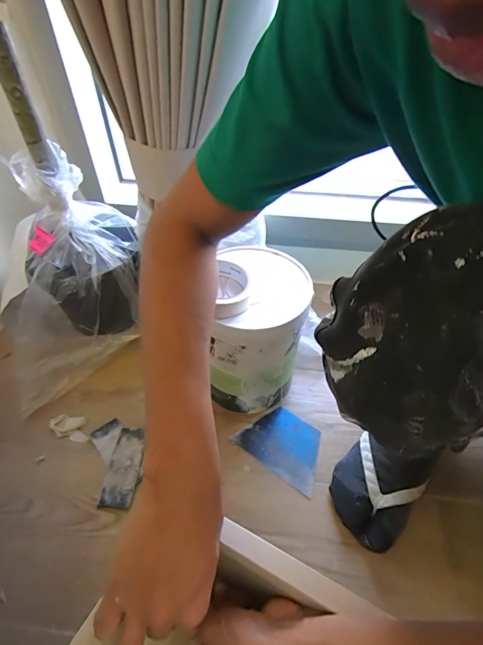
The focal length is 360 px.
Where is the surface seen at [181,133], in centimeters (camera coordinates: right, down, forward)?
(-7.4, -23.3, 44.3)

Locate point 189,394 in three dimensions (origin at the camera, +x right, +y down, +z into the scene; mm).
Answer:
(-42, 57, 286)

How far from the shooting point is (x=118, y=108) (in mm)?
465

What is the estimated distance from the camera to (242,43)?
39.0 cm

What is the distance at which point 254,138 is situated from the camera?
0.280 m

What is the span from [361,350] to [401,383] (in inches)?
0.99

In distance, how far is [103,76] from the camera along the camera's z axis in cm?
44.5

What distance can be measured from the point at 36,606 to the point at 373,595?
0.403 m

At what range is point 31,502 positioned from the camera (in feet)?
1.667

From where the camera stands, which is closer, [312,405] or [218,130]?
[218,130]

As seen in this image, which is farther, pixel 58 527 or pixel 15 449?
pixel 15 449

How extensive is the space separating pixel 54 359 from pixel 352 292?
1.846 ft

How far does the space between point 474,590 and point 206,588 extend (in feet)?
1.228

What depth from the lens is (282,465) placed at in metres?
0.551

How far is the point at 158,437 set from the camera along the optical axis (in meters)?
0.271

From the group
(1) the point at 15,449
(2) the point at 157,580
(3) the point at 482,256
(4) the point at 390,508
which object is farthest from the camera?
(1) the point at 15,449

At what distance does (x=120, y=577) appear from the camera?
0.854 ft

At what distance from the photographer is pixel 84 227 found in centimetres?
59.0

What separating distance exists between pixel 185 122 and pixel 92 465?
496 mm

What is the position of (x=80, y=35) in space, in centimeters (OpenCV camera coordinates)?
(-18.8, -33.6, 42.1)

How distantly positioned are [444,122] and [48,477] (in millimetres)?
622

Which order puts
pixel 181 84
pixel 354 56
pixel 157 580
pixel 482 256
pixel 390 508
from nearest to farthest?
pixel 482 256 → pixel 354 56 → pixel 157 580 → pixel 181 84 → pixel 390 508
